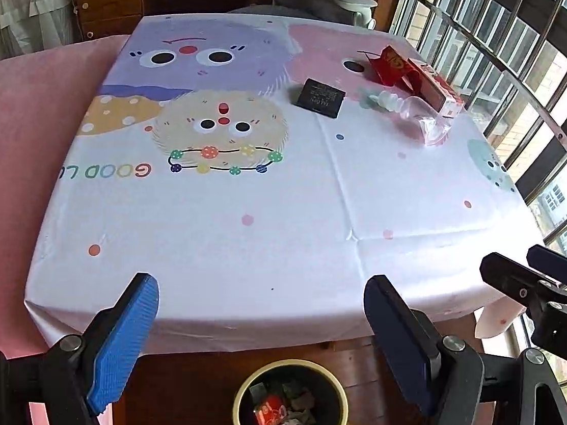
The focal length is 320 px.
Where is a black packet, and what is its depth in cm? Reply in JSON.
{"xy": [320, 97], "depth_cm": 43.1}
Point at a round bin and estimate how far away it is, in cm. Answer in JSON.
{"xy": [292, 409], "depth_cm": 67.2}
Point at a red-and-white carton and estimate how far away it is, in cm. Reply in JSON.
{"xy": [436, 88], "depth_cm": 46.5}
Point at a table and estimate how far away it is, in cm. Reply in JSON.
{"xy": [247, 247], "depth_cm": 29.7}
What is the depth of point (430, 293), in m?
0.280
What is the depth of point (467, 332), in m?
0.627
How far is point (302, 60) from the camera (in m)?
0.533
